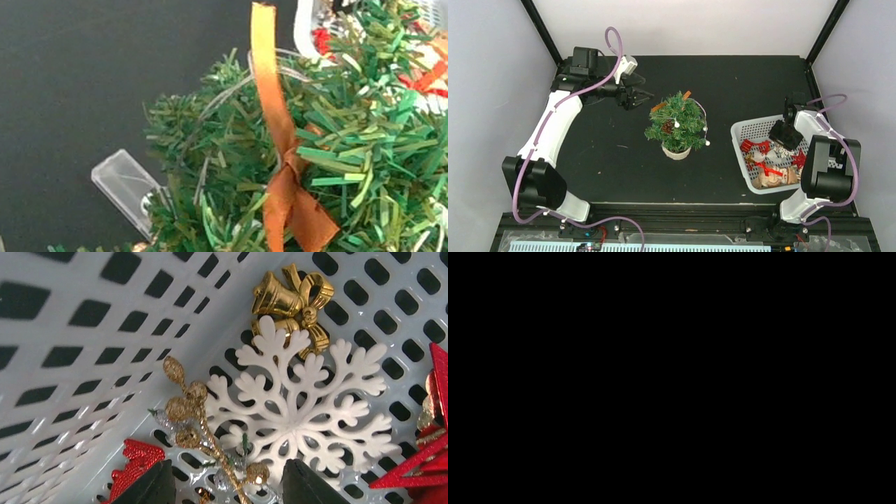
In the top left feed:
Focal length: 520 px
Operator check: the tree located at 372,148 left or right of TCP?

Right

Would the gripper still be short of the tree located at 372,148 after advancing 10 cm in the direction it points? Answer yes or no.

No

Distance from the jaw tips to the orange ribbon located at 282,148 along the approach axis (cm)?

9.7 cm

